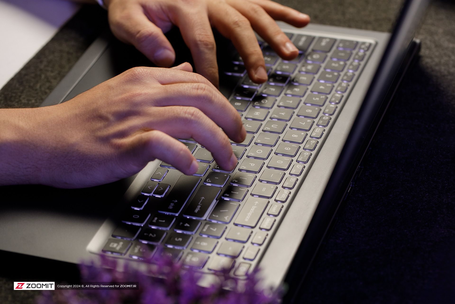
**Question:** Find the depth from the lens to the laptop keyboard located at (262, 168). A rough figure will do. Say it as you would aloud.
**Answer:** sixty-two centimetres

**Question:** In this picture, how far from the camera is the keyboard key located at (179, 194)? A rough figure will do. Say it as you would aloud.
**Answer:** sixty centimetres

